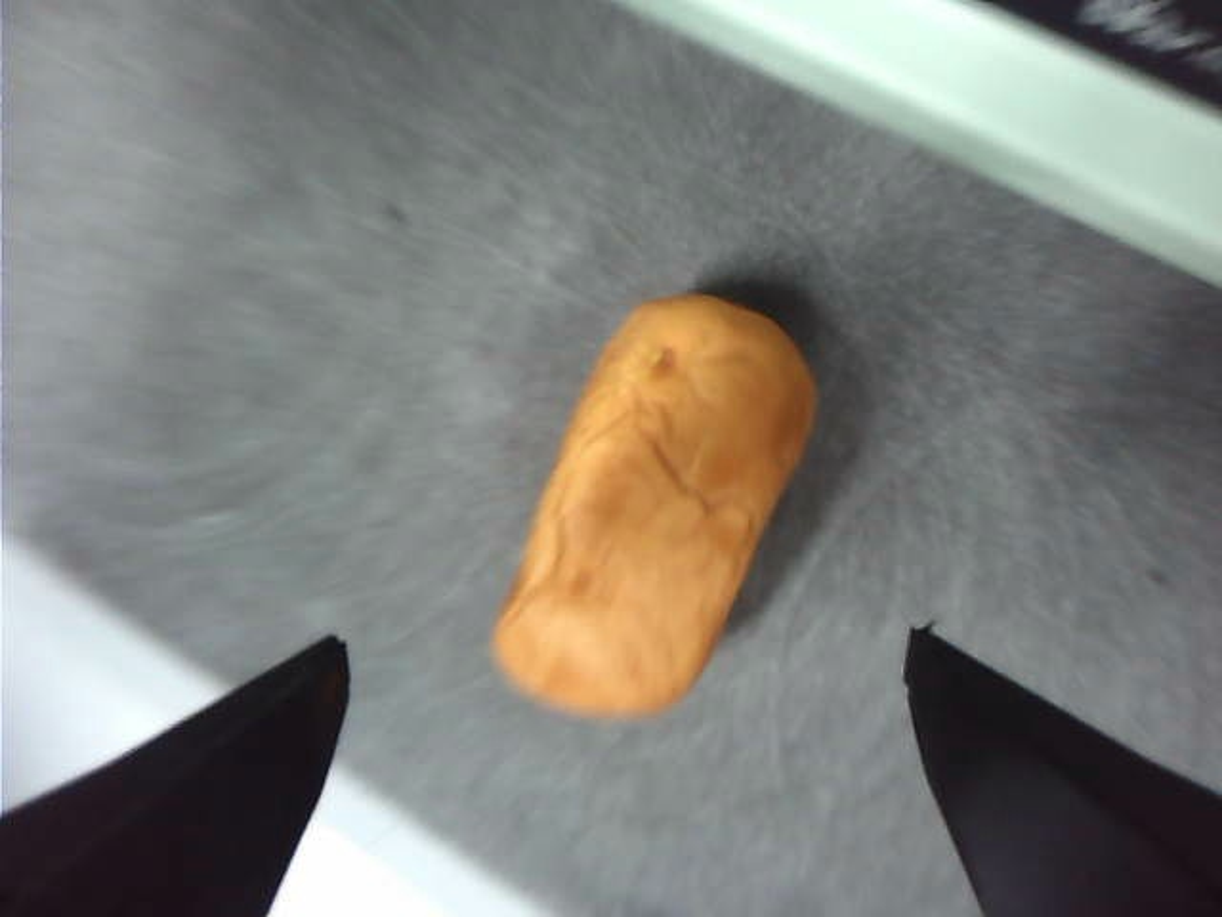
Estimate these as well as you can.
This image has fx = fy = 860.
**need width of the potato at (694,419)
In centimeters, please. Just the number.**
4.3

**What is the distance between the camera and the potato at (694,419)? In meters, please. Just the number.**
0.165

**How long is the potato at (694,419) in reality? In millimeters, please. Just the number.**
89

